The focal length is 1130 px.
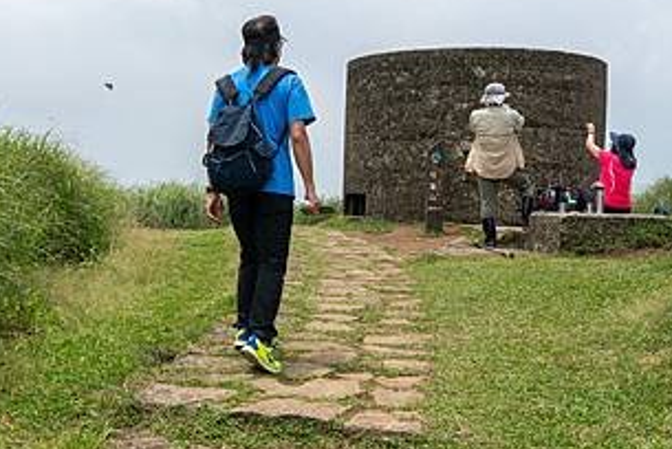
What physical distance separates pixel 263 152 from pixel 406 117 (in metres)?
9.25

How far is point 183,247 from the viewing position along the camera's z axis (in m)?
11.0

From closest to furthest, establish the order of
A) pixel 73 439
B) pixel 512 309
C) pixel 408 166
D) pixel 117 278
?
pixel 73 439 → pixel 512 309 → pixel 117 278 → pixel 408 166

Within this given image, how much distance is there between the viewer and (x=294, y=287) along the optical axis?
7.62 m

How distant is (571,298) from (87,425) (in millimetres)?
3585

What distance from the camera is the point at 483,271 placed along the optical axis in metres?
8.35

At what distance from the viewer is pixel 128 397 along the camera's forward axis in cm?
433

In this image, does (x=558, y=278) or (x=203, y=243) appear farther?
(x=203, y=243)

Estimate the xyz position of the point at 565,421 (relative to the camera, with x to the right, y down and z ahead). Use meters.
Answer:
(0.83, 0.72, 4.08)

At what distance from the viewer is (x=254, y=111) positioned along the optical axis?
4948 mm

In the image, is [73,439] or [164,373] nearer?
[73,439]

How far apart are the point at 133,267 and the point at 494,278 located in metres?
2.84

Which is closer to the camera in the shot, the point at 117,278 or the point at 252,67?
the point at 252,67

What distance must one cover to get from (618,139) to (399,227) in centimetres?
338

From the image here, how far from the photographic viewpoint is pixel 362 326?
629 centimetres

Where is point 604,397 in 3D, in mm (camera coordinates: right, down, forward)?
(1040, 670, 4349)

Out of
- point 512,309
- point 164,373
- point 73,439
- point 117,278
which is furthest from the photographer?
point 117,278

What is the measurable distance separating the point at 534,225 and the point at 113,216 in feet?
12.5

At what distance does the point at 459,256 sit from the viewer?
9.77 metres

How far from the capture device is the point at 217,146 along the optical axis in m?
4.93

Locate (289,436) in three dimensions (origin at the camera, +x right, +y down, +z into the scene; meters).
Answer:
(-0.17, 0.77, 4.02)

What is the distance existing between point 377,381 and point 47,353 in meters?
1.52

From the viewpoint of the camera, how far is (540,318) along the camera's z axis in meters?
6.22
